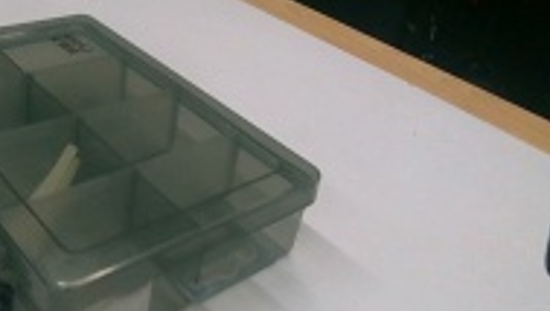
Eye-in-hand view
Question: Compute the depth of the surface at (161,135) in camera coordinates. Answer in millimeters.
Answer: 332 millimeters

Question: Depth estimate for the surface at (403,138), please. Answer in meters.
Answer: 0.424 meters

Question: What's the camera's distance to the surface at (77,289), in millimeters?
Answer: 201 millimeters

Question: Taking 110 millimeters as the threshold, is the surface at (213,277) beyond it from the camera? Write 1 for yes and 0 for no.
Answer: 1

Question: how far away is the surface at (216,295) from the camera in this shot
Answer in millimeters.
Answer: 272 millimeters

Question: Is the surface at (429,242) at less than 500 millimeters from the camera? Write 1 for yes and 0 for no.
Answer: 1

